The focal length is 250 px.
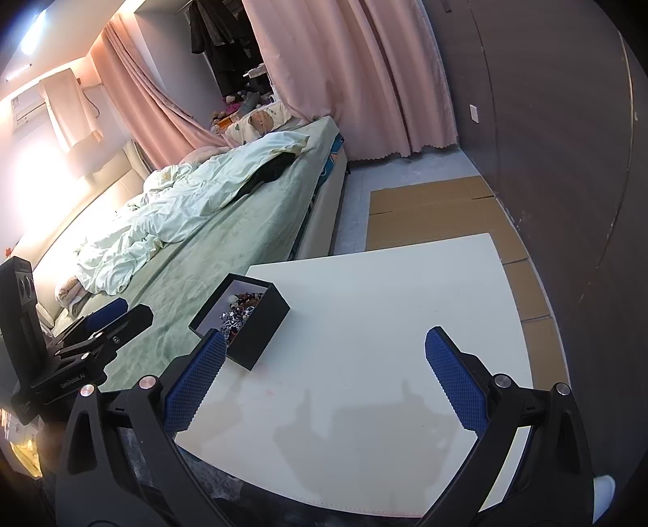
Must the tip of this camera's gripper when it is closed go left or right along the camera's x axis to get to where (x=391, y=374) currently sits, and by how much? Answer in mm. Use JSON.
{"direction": "right", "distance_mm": 74}

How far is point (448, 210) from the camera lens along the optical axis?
3.584ft

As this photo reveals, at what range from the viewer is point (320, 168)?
3.511 ft

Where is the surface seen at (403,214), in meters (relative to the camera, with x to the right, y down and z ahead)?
(0.398, -0.230, 1.198)

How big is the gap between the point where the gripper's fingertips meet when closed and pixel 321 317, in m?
0.225

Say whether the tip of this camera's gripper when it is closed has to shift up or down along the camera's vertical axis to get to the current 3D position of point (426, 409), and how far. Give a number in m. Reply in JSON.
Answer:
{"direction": "down", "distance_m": 0.116}

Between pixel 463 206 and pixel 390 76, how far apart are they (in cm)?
92.5

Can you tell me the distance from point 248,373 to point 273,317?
0.092 meters

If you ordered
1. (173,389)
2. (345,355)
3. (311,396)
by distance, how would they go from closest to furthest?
(173,389), (311,396), (345,355)

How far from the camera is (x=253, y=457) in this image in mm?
219

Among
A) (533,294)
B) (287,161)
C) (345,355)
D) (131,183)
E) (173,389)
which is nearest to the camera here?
(173,389)

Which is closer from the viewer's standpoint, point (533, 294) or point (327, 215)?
point (533, 294)

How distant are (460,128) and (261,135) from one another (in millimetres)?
1473

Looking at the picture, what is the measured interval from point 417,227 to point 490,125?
0.632 m

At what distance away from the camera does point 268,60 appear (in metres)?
1.163

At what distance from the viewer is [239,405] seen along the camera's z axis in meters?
0.281

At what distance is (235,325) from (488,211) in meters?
1.159

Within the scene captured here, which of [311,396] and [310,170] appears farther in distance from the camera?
[310,170]

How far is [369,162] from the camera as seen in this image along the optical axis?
1.793m

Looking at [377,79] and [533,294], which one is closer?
[533,294]

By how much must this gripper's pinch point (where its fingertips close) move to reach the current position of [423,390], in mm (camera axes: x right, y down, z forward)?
(104, 102, 94)

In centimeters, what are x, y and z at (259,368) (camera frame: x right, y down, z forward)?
(-9.1, 15.2, 31.8)

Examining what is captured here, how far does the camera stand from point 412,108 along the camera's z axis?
1.318 meters

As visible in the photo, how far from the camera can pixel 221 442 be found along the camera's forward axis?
0.793 feet

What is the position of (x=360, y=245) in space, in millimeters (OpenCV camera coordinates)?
(166, -68, 1147)

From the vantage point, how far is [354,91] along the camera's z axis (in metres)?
1.307

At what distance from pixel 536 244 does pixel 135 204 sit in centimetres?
208.4
